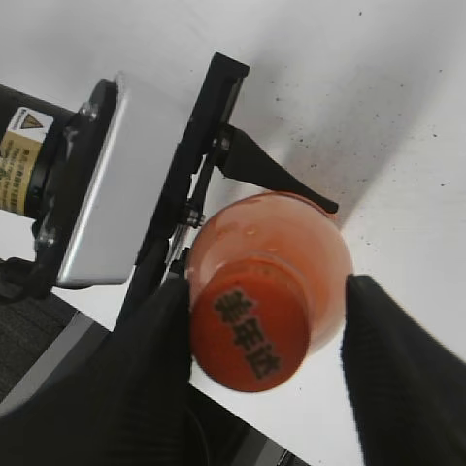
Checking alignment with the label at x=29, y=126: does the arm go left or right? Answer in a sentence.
For alignment with the label at x=29, y=126, the direction of travel is left.

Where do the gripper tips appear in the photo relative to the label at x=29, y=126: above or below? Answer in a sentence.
The gripper tips appear below the label at x=29, y=126 in the photo.

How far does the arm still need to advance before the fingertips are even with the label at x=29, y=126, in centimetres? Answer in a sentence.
The forward offset of the label at x=29, y=126 from the gripper's fingertips along the gripper's pointing direction is 10.4 cm.

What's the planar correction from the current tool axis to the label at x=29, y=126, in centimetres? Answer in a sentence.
To center the label at x=29, y=126 on the tool axis, the gripper moves 10.0 cm left and 2.3 cm up.

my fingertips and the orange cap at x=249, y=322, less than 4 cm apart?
Yes.

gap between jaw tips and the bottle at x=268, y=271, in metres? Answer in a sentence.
The bottle at x=268, y=271 sits 0.018 m from the gripper's fingertips.

